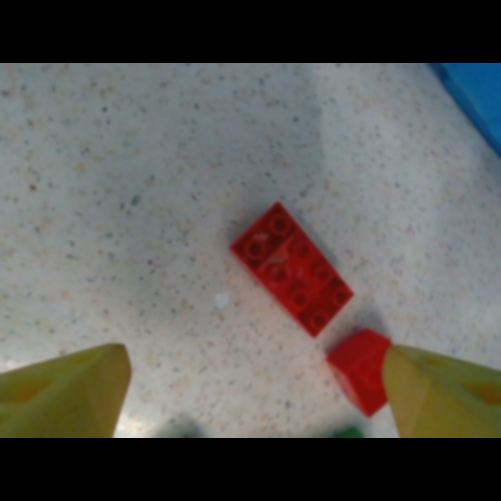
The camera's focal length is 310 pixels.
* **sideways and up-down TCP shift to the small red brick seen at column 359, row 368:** 0.054 m right / 0.052 m down.
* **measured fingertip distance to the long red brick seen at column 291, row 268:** 0.059 m.
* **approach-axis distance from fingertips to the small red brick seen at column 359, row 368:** 0.044 m.
